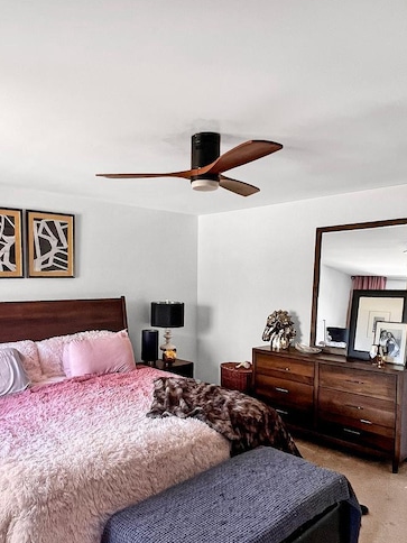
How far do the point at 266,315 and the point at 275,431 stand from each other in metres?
2.13

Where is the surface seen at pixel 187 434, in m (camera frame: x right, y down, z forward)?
(-0.09, 0.94, 2.43)

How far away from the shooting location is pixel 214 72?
6.26 ft

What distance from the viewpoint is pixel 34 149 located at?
2.97 m

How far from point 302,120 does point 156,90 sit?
0.80 meters

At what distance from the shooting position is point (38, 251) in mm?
4220

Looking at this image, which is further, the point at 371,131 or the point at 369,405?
the point at 369,405

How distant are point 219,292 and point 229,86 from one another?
3.53 metres

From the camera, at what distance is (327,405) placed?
3.75 metres

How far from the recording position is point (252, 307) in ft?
16.5

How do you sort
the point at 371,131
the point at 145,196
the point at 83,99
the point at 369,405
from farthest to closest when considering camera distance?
the point at 145,196 > the point at 369,405 > the point at 371,131 > the point at 83,99

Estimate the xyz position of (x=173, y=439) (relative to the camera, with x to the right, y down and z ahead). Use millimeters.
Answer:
(-168, 936, 2343)

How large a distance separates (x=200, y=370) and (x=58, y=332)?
2.04m

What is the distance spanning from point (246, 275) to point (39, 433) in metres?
3.17

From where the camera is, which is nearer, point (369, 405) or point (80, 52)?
point (80, 52)

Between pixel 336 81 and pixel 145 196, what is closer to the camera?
pixel 336 81

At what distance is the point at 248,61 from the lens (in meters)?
1.82

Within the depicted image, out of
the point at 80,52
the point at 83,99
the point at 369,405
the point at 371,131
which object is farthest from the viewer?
the point at 369,405

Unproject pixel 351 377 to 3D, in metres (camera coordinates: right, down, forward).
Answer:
(1.22, 0.89, 3.61)

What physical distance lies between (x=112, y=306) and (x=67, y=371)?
0.97 meters

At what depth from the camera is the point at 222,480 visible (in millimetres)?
2151

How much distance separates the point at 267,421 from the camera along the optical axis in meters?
2.83

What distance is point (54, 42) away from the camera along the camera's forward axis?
5.52ft
